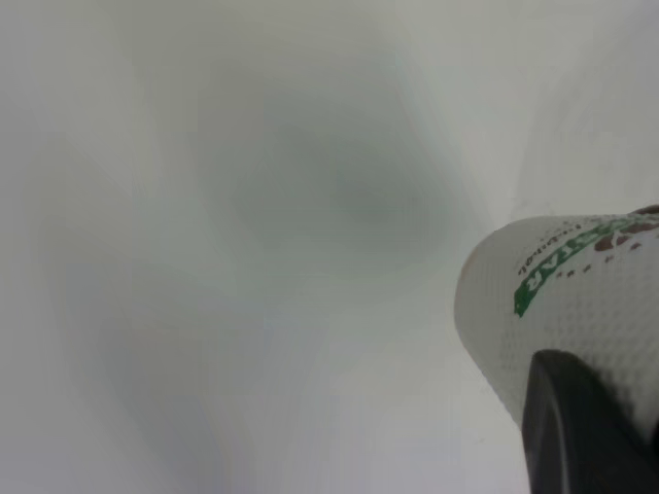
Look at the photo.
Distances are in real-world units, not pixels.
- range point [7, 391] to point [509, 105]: 12.7 in
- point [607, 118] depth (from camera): 13.9 in
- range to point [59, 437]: 14.1 in
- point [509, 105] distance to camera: 13.9 in
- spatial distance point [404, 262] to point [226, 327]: 4.2 in
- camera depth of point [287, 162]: 13.9 in
